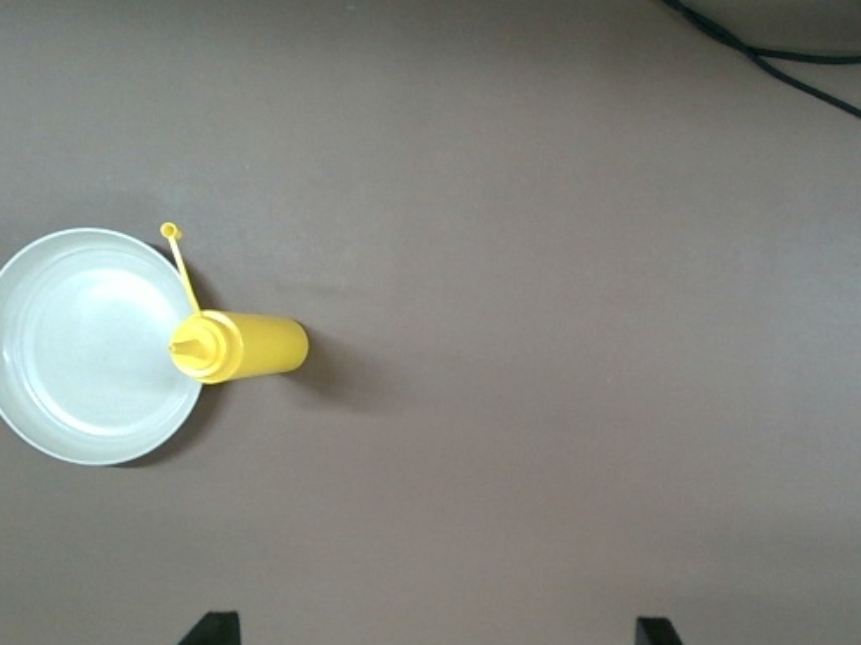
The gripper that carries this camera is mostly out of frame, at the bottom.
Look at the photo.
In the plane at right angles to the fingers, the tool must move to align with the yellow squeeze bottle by 160 mm left and 53 mm up.
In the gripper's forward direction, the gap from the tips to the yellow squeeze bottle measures 272 mm.
